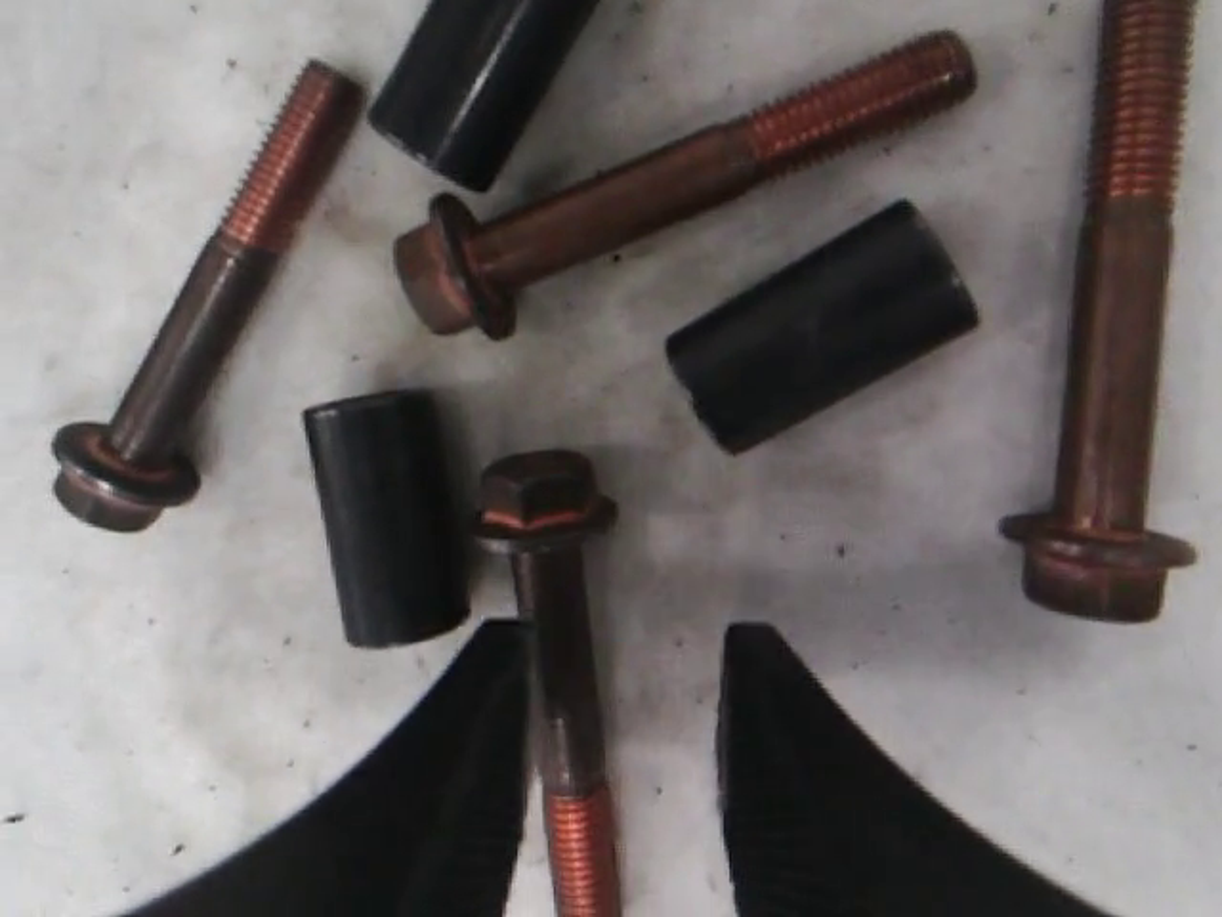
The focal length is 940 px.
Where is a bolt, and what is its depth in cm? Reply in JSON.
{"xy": [550, 631], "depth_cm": 12.8}
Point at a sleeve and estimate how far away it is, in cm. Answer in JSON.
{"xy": [386, 518], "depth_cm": 12.6}
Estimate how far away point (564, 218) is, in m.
0.12
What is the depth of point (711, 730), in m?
0.14
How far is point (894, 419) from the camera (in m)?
0.12
